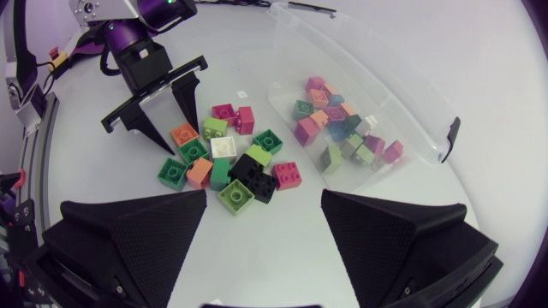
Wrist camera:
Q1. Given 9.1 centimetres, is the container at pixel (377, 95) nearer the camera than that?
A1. No.

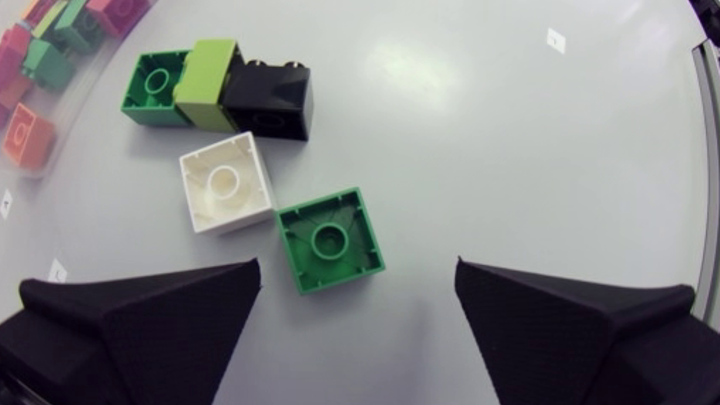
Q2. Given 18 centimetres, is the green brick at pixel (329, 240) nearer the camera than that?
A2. Yes.

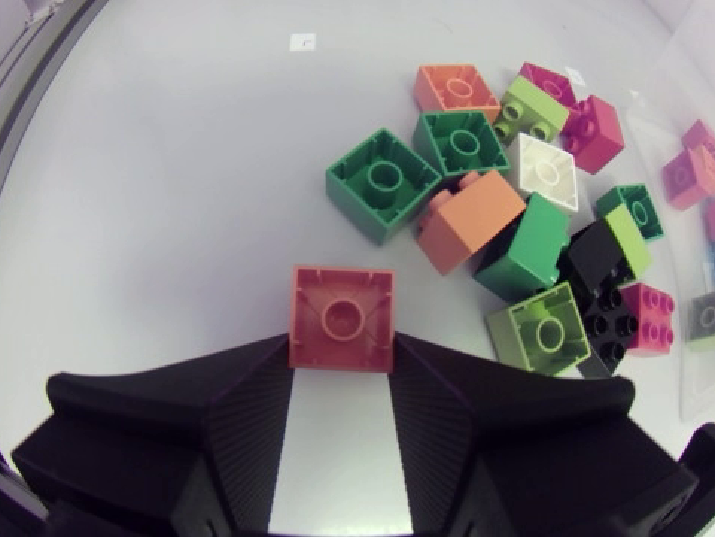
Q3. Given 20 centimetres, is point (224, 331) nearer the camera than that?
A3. Yes.

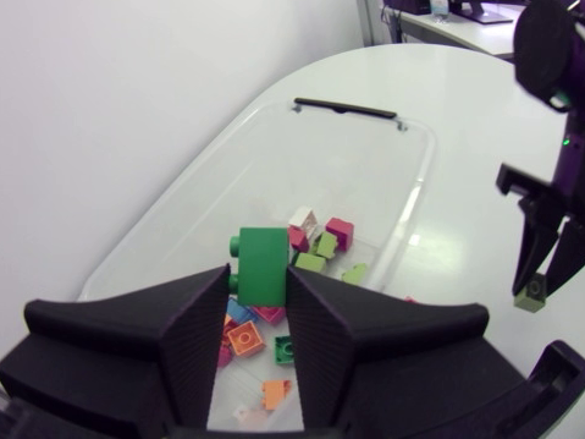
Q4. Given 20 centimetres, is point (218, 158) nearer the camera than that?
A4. No.

